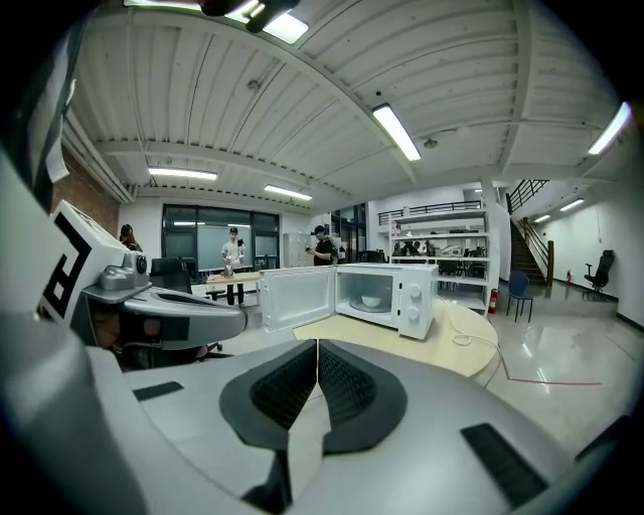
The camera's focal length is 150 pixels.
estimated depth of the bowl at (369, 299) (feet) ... 2.3
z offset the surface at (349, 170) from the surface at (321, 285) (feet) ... 7.2
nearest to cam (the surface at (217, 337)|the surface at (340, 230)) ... surface at (217, 337)
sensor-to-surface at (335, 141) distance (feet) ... 6.6
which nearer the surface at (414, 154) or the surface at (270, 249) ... surface at (414, 154)
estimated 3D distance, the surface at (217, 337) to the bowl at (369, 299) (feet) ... 2.2
